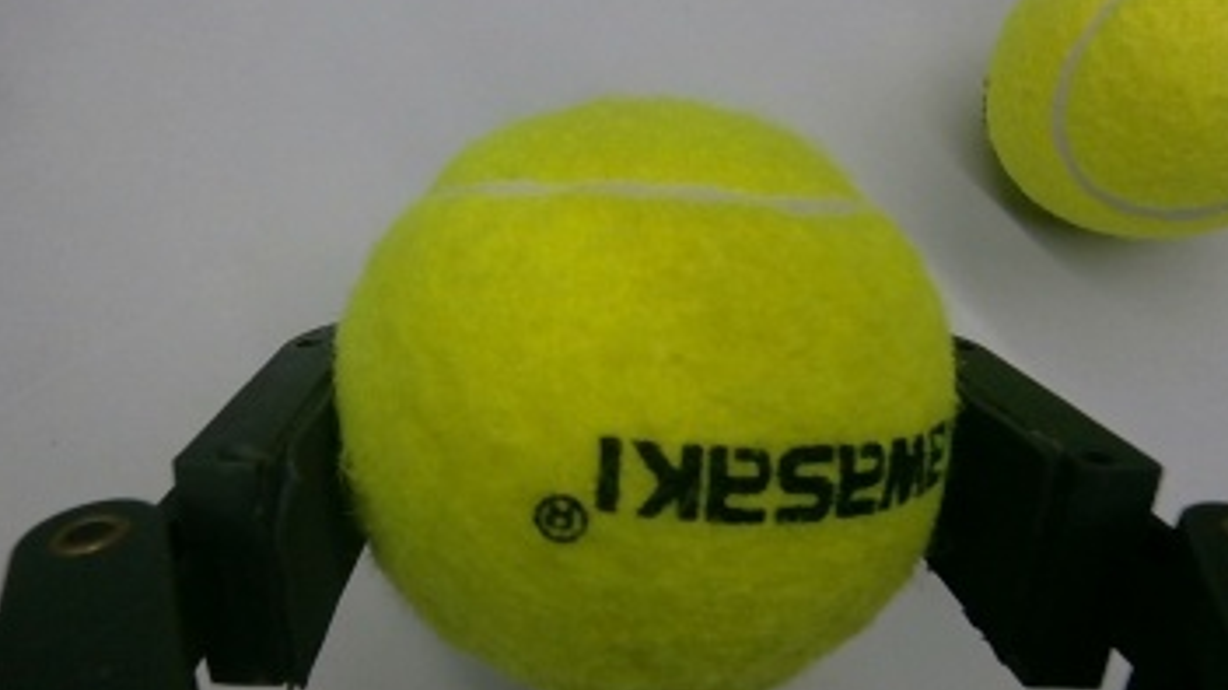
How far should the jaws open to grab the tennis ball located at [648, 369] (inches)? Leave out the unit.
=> 2.2
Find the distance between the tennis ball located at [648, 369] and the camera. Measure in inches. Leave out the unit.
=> 2.4
